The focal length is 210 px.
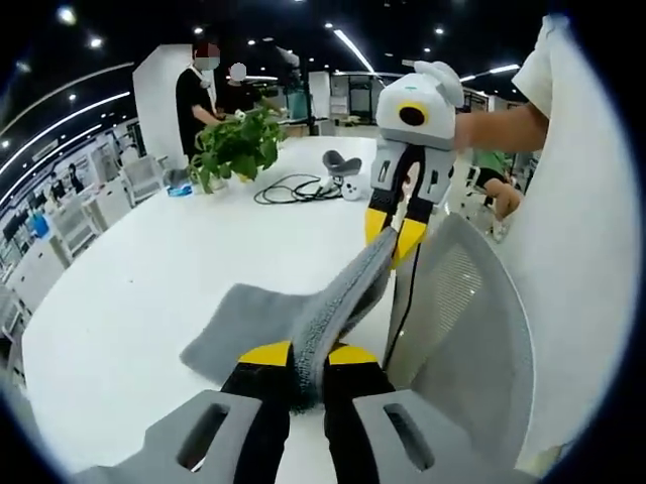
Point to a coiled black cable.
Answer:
(293, 189)

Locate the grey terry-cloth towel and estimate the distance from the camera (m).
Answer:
[333,303], 0.108 m

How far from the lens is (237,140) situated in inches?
24.19

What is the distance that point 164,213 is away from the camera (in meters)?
0.697

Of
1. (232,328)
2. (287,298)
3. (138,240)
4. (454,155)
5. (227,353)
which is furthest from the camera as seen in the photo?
(138,240)

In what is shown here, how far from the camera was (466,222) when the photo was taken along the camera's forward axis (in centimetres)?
26.7

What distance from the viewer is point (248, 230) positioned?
55.1cm

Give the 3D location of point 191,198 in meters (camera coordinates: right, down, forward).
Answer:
(-0.534, -0.198, 0.781)

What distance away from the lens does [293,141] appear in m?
1.500

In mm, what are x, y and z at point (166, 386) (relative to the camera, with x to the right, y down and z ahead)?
(-240, 225, 217)

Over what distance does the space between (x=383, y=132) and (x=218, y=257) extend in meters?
0.435

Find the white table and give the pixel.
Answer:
(131,291)

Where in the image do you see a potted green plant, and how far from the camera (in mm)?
(234,146), 626 mm

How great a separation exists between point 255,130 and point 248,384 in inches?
29.09

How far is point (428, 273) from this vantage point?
317 millimetres

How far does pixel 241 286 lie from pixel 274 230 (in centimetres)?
19.8

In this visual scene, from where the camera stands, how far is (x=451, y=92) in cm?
12.3

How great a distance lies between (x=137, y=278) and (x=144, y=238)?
0.746 ft

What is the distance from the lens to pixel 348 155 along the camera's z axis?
108.0 cm

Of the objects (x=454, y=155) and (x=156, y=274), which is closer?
(x=454, y=155)

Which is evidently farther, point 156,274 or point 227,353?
point 156,274
